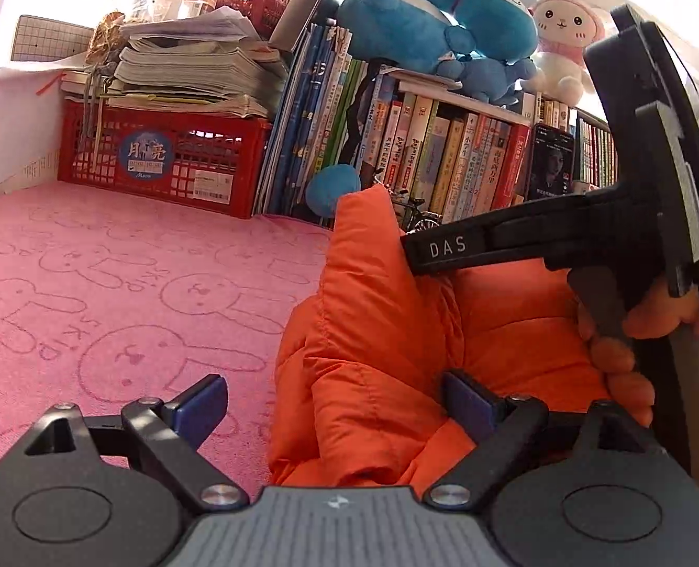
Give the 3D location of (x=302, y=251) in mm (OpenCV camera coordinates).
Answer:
(-54, -37, 448)

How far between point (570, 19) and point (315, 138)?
498mm

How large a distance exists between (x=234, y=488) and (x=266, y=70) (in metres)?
0.57

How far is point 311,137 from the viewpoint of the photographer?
1.666 feet

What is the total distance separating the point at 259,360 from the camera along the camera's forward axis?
0.23 m

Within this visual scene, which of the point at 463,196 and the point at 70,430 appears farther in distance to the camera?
the point at 463,196

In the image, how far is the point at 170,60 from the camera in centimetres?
42.5

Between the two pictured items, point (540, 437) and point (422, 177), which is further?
point (422, 177)

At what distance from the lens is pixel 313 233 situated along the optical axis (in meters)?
0.52

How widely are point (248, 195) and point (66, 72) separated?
1.293 ft

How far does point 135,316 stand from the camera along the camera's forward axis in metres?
0.23

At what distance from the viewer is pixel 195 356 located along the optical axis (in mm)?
216

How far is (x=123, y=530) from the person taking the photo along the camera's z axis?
0.04m

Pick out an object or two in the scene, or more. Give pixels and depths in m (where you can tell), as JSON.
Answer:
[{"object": "pink bunny-print mat", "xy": [76, 281], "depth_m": 0.250}, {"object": "orange puffy jacket", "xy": [381, 346]}, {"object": "red crate", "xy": [165, 156], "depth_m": 0.508}]

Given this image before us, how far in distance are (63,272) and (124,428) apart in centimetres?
25.2

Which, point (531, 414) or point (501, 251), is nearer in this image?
point (531, 414)

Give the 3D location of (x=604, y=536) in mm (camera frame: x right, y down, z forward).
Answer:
(41, 40, 42)

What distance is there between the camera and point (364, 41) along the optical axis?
47.9 cm
